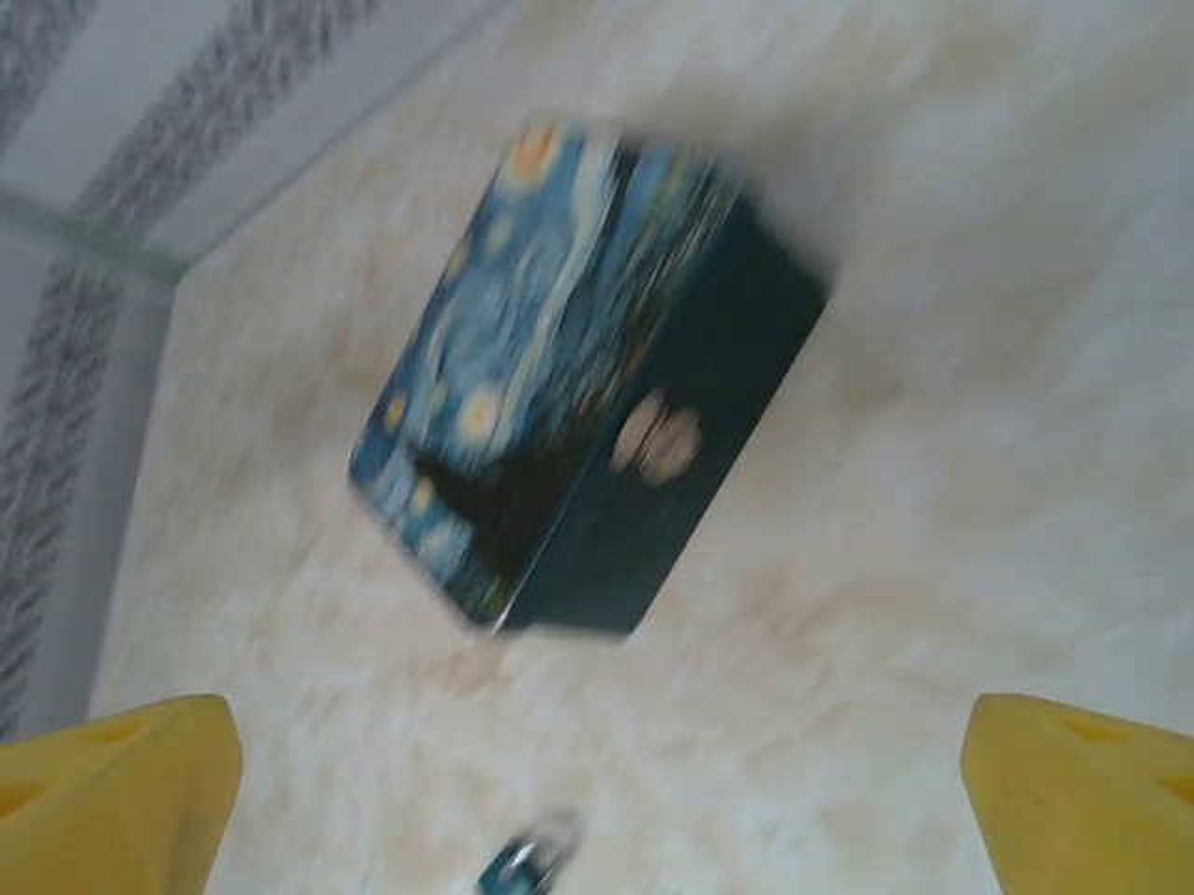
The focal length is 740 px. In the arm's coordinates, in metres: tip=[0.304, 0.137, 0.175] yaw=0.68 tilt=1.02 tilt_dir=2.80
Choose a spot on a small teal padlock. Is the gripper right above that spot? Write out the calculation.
Small teal padlock: at (528, 866)
Going straight down, the gripper lands at: (966, 733)
Gap right in the picture ≈ -0.176 m
Gap up in the picture ≈ -0.049 m
Picture right, in the arm's axes = (cos(yaw), sin(yaw)) = (cos(0.68), sin(0.68)) = (0.778, 0.629)
Picture up, in the arm's axes = (-sin(yaw), cos(yaw)) = (-0.629, 0.778)
Move = gap right × picture right + gap up × picture up = -0.176 × (0.778, 0.629) + (-0.049) × (-0.629, 0.778) = (-0.106, -0.149) m
Target = tip + move = (0.304, 0.137) + (-0.106, -0.149) = (0.198, -0.012) m
Length of the move = √((-0.106)² + (-0.149)²) = 0.183 m
Lined up (within 0.02 m)? 0.183 ≥ 0.02, so no
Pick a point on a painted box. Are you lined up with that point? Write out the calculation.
Painted box: at (616, 325)
Going straight down, the gripper lands at: (966, 733)
Gap right in the picture ≈ -0.065 m
Gap up in the picture ≈ 0.126 m
Picture right, in the arm's axes = (cos(yaw), sin(yaw)) = (cos(0.68), sin(0.68)) = (0.778, 0.629)
Picture up, in the arm's axes = (-sin(yaw), cos(yaw)) = (-0.629, 0.778)
Move = gap right × picture right + gap up × picture up = -0.065 × (0.778, 0.629) + 0.126 × (-0.629, 0.778) = (-0.130, 0.057) m
Target = tip + move = (0.304, 0.137) + (-0.130, 0.057) = (0.174, 0.194) m
Length of the move = √((-0.130)² + 0.057²) = 0.142 m
Lined up (within 0.02 m)? 0.142 ≥ 0.02, so no
